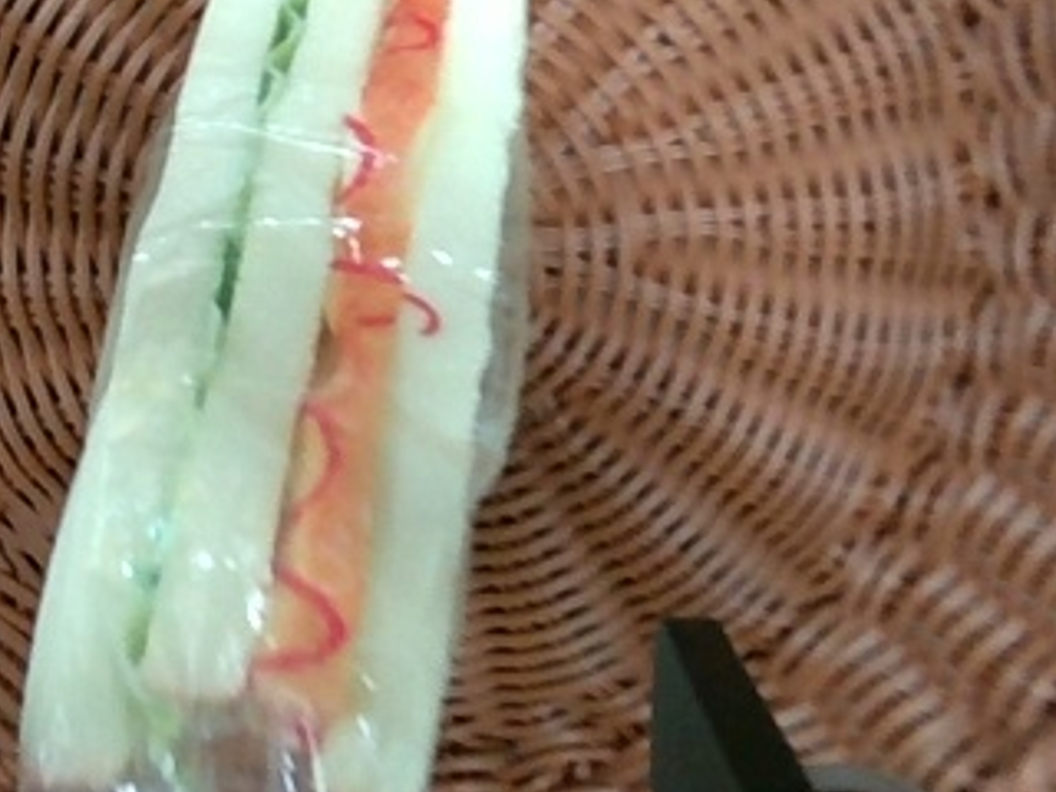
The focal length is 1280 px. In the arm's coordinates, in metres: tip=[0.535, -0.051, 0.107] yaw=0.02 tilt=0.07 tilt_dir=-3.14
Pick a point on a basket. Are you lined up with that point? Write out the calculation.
Basket: at (968, 80)
Spot straight below the gripper: (287, 638)
Error right in the image ≈ 0.116 m
Error up in the image ≈ 0.066 m
Image right, in the arm's axes = (cos(yaw), sin(yaw)) = (cos(0.02), sin(0.02)) = (1.000, 0.020)
Image up, in the arm's axes = (-sin(yaw), cos(yaw)) = (-0.020, 1.000)
Move = error right · image right + error up · image up = 0.116 · (1.000, 0.020) + 0.066 · (-0.020, 1.000) = (0.115, 0.068) m
New position = tip + move = (0.535, -0.051) + (0.115, 0.068) = (0.650, 0.017) m
Length of the move = √(0.115² + 0.068²) = 0.134 m
Lined up (within 0.02 m)? 0.134 ≥ 0.02, so no
